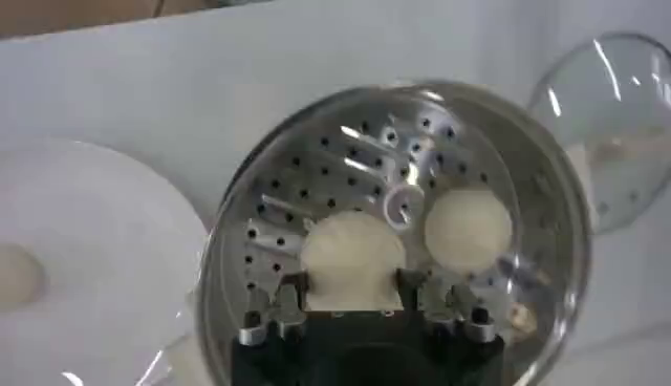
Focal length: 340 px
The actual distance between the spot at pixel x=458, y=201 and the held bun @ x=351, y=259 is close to 13.2 cm.
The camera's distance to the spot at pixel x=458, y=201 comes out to 28.0 cm.
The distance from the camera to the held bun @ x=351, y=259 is 19.0 cm.
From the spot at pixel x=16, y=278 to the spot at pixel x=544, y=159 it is 53.7 cm.
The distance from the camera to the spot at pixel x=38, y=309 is 39.3 cm.
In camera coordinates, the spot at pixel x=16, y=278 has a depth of 37.5 cm.
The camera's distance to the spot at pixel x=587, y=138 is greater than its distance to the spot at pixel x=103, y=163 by 12.8 cm.
